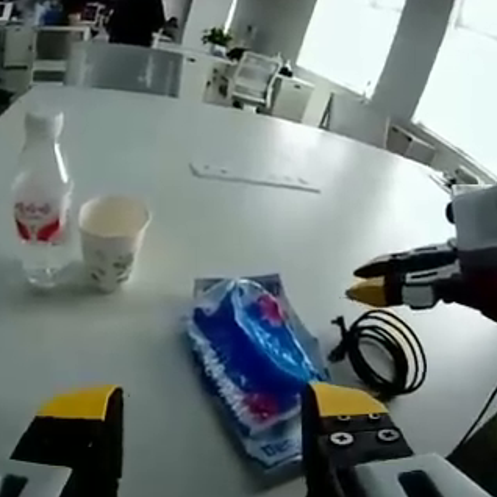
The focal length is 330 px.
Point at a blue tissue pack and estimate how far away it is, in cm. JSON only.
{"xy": [257, 355], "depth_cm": 26.9}
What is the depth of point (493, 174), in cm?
181.0
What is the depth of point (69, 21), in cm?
228.7
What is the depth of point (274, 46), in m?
4.523
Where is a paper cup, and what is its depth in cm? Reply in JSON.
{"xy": [111, 222], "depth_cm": 32.7}
